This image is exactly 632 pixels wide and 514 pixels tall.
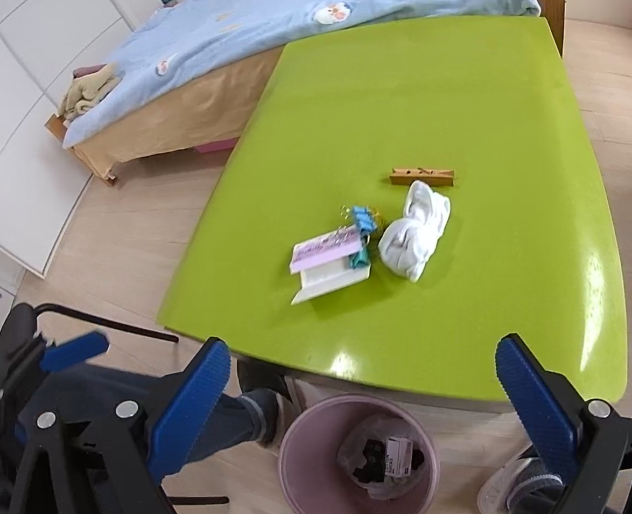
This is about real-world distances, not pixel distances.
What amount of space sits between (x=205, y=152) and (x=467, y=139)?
3.693ft

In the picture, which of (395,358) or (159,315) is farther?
(159,315)

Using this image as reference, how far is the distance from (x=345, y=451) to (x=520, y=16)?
818 mm

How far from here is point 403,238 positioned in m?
0.24

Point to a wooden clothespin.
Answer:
(423,176)

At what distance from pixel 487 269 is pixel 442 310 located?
49 mm

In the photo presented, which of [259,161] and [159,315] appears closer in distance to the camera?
[159,315]

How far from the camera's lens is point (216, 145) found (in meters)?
1.15

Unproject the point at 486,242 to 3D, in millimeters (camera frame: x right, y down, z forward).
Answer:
(136, -11, 240)

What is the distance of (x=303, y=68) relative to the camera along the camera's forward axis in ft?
1.61

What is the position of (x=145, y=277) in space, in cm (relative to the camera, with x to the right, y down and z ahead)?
(-59.1, 7.3, 103.1)

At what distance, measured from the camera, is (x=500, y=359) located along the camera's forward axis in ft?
0.32

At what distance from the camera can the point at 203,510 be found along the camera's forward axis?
0.58m

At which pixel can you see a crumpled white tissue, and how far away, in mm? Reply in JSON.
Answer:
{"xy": [416, 238], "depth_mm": 229}

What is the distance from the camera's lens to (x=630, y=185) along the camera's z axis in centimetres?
51.4

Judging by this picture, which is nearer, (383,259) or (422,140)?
(383,259)

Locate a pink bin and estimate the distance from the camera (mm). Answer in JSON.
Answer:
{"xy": [358, 464], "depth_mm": 498}

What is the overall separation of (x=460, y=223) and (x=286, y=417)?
0.47 meters

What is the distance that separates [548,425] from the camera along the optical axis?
0.06 metres

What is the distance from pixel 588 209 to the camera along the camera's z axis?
0.705ft

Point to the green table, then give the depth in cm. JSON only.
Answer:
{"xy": [415, 104], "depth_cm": 34.7}
